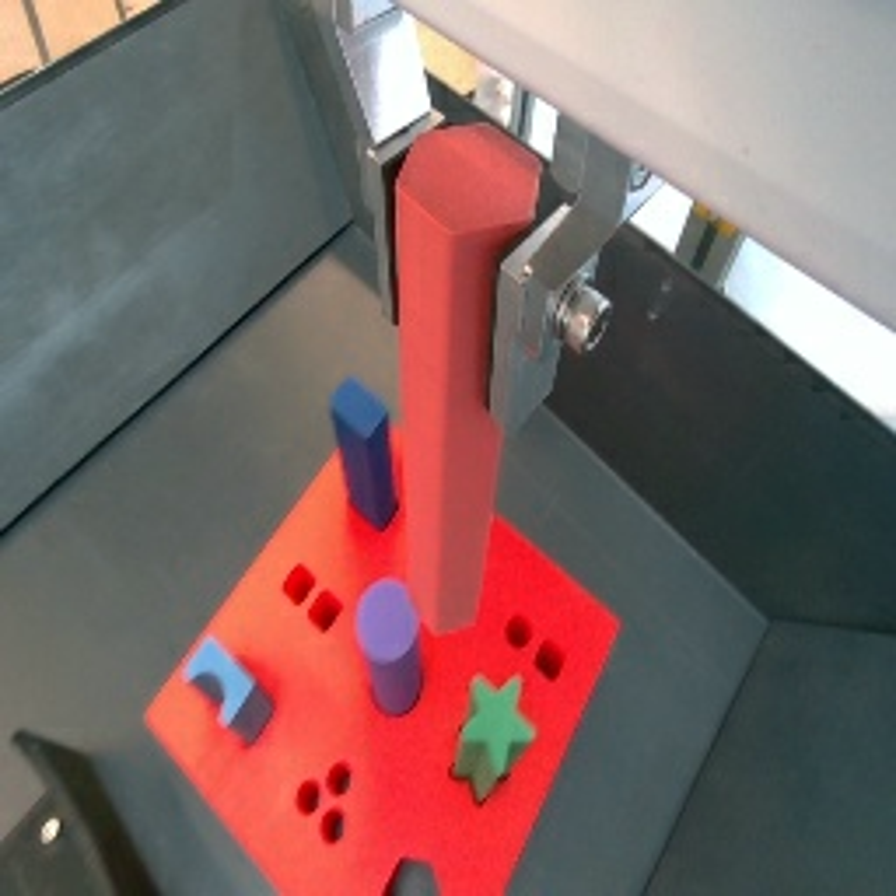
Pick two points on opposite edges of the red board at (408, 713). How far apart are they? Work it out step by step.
True size ≈ 24.0 cm
Edge pixels: (208, 626), (552, 776)
Apparent size = √((552 − 208)² + (776 − 626)²) = 375 px
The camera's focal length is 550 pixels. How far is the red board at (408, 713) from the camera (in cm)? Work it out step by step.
Distance from the camera = focal length × true size / apparent size = 550 × 24.0 / 375 = 35.2 cm
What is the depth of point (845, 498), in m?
0.345
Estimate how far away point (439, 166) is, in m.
0.123
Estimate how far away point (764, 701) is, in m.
0.389
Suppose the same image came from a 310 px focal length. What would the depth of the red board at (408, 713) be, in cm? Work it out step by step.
Distance from the camera = focal length × true size / apparent size = 310 × 24.0 / 375 = 19.8 cm
